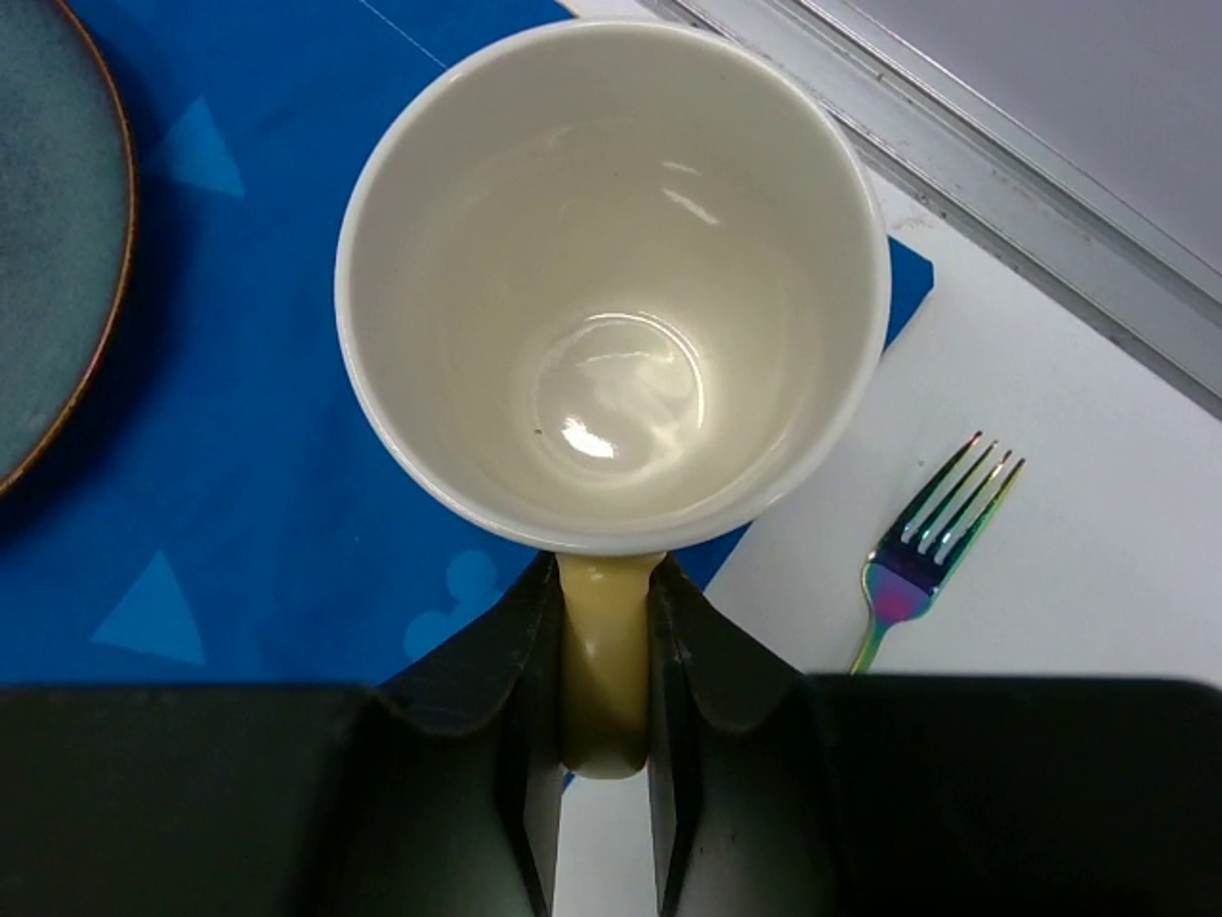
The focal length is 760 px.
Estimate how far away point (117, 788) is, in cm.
3.1
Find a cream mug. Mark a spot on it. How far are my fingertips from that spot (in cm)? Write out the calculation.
Where the fingertips would meet: at (604, 561), depth: about 14.9 cm
Cream mug: at (611, 287), depth: about 14.6 cm
Ahead = object depth - fingertip depth = 14.6 - 14.9 = -0.3 cm
Right of the fingertips: about 0.1 cm
Down from the fingertips: about -5.3 cm
Distance = sqrt(ahead^2 + right^2 + down^2) = sqrt((-0.3)^2 + 0.1^2 + (-5.3)^2) = 5.3 cm
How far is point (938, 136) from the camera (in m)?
0.251
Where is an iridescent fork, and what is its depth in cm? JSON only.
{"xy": [927, 545], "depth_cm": 22.9}
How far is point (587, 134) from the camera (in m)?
0.122
